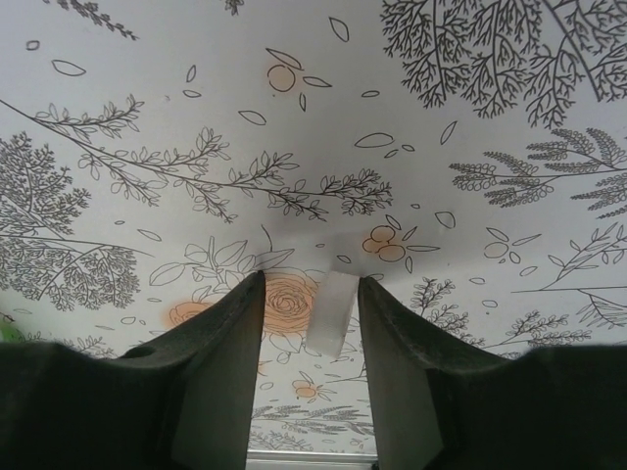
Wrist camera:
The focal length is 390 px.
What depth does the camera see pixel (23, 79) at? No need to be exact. 11 cm.
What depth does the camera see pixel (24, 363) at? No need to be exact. 3 cm.
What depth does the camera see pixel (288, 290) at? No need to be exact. 16 cm.
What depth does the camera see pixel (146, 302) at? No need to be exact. 17 cm.
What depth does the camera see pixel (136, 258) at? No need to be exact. 15 cm.
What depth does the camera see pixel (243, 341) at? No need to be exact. 10 cm.
